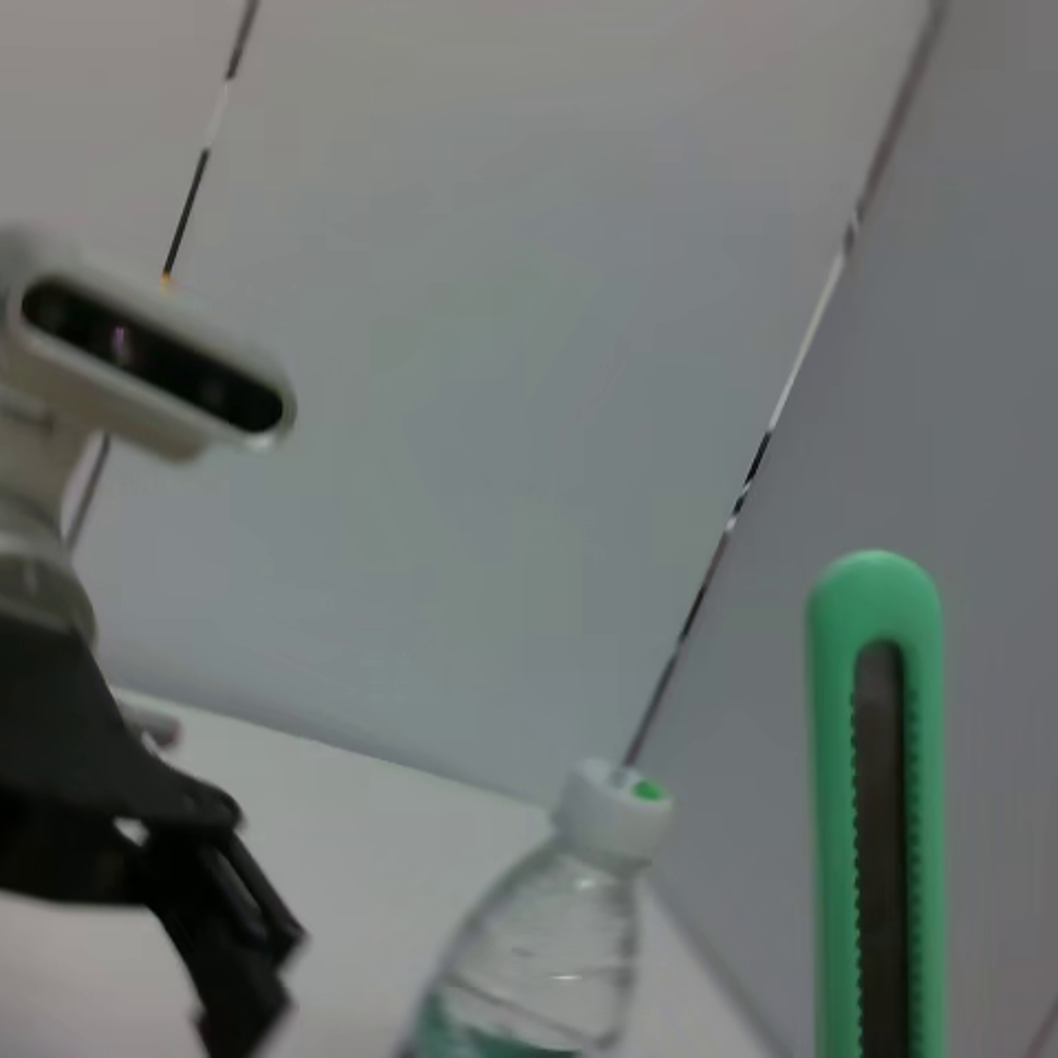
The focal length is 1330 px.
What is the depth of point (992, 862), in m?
0.618
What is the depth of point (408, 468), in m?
0.861
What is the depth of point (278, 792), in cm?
76.1
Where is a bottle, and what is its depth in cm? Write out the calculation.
Position in the image: (534, 981)
Edges: (483, 902), (637, 953)
Apparent size = sqrt((637 - 483)^2 + (953 - 902)^2) = 162 px
Actual size ≈ 4.8 cm
Depth = focal length * actual size / apparent size = 1330 * 4.8 / 162 = 39.4 cm
